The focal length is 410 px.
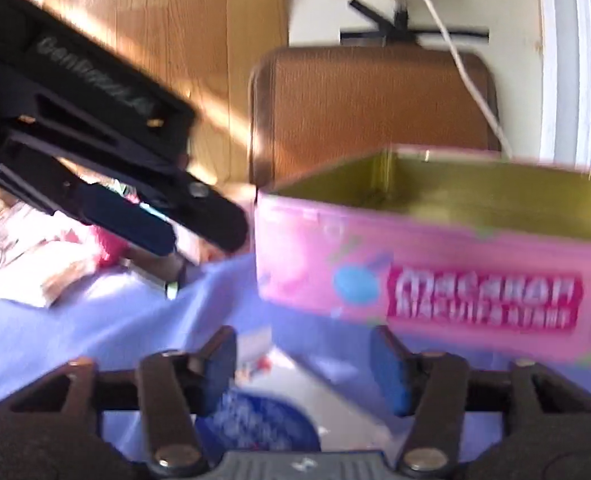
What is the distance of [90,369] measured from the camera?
0.270ft

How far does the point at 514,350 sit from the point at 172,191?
0.639 feet

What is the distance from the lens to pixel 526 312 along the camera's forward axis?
197mm

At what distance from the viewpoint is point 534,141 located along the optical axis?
0.602m

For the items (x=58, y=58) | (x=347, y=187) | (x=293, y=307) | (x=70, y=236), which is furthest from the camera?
(x=347, y=187)

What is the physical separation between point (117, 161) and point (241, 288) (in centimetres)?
18.9

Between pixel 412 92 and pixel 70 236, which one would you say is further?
pixel 412 92

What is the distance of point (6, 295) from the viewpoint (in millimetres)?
273

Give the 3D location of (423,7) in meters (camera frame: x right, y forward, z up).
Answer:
(0.193, 0.544, 0.351)

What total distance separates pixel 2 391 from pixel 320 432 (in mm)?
170

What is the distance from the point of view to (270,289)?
283 millimetres

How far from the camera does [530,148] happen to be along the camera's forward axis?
0.606 meters

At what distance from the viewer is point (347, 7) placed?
55.2 cm

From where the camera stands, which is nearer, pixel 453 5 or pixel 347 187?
pixel 347 187

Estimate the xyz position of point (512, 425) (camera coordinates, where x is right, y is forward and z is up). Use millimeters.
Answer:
(39, 63, -33)

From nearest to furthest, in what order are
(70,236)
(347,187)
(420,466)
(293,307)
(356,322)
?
(420,466), (356,322), (293,307), (70,236), (347,187)

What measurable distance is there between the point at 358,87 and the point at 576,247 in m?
0.443

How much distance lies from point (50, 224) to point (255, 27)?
40.5 centimetres

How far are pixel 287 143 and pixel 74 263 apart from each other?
35.5cm

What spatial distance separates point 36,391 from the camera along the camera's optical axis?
70 mm

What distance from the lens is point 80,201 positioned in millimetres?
181

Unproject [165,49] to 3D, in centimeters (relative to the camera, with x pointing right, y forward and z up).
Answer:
(-19.7, 57.1, 28.9)

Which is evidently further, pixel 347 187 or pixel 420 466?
pixel 347 187
